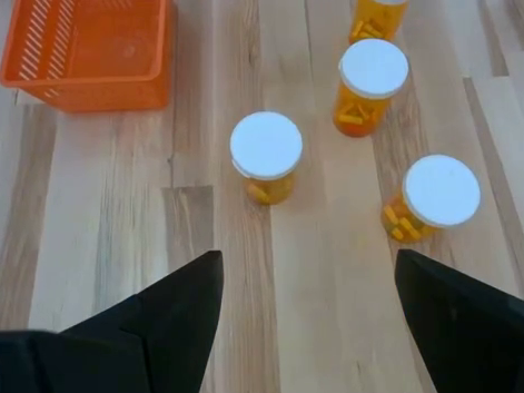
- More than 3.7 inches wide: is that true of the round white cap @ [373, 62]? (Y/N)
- N
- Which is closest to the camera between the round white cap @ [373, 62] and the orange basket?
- The round white cap
